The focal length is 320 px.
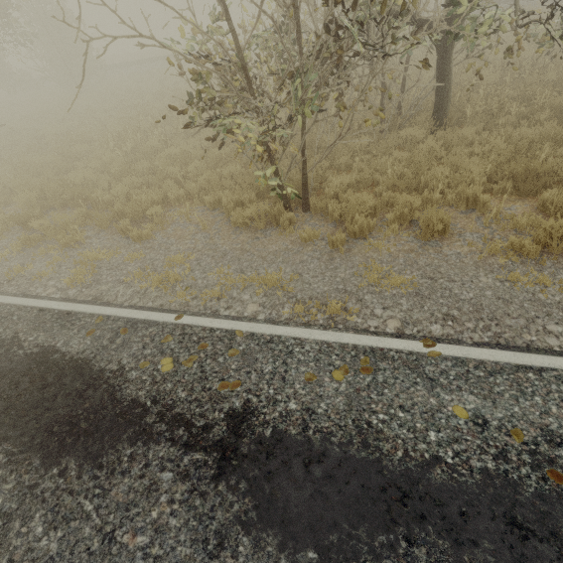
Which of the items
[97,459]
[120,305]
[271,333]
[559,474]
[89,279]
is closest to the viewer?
[559,474]

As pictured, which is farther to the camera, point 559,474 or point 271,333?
point 271,333

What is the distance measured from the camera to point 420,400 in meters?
3.23

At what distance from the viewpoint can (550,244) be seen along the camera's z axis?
16.1ft

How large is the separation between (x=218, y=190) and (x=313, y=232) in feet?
10.2

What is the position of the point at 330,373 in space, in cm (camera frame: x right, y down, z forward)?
(55, 105, 361)

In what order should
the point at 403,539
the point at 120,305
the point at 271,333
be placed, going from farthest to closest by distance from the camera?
the point at 120,305 → the point at 271,333 → the point at 403,539

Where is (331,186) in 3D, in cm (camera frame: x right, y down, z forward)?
(109, -210, 704)

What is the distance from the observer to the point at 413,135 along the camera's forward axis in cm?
810

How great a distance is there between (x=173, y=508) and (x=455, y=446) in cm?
258

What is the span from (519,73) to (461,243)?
9414mm

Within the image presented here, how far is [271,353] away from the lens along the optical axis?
155 inches

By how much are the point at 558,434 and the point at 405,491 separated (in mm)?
1486

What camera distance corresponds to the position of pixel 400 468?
9.14 ft

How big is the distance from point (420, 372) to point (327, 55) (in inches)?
190

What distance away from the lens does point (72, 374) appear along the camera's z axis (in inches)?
161

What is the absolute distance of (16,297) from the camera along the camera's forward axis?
223 inches

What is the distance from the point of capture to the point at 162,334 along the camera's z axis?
445cm

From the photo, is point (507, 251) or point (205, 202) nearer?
point (507, 251)

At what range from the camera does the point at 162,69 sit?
24.4 meters

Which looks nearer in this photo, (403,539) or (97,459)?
(403,539)

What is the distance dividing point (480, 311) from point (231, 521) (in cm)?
375

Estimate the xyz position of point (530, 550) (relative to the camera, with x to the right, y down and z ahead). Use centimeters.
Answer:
(179, 194, 228)
